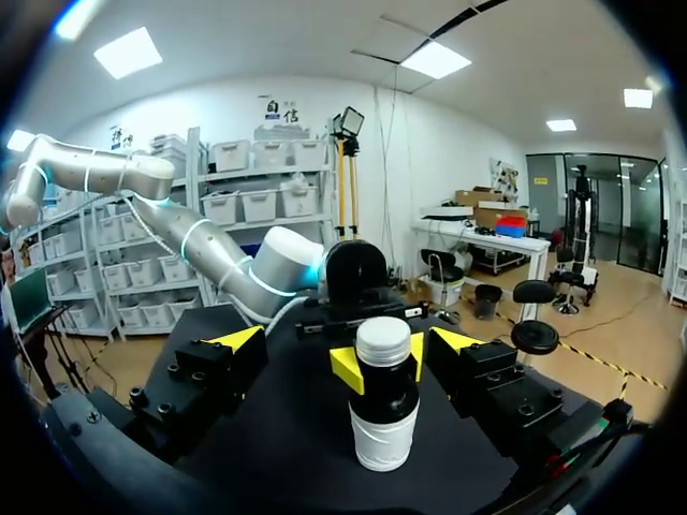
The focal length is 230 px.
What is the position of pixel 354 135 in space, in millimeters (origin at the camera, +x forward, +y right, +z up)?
(1746, 50, 1005)

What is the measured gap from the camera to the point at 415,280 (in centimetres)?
235.8

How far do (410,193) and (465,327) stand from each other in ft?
5.670

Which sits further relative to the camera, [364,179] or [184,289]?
[364,179]

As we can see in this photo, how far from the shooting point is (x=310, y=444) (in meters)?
0.212

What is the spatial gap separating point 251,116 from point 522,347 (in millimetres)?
2870

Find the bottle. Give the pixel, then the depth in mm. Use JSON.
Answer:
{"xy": [383, 412], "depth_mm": 143}

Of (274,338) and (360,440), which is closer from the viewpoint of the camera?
(360,440)

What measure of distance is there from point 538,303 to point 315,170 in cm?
186.7

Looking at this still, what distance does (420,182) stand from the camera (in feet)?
8.927

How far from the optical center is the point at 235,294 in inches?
14.39

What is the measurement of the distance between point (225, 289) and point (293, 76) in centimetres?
258.3

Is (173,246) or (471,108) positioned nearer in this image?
(173,246)

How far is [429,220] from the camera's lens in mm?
2271

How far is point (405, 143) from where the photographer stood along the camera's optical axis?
2.549 m

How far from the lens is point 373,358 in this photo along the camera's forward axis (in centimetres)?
14.4

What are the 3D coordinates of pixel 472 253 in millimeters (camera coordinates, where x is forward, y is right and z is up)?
(2952, 1805, -1)

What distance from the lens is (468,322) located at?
1741 millimetres
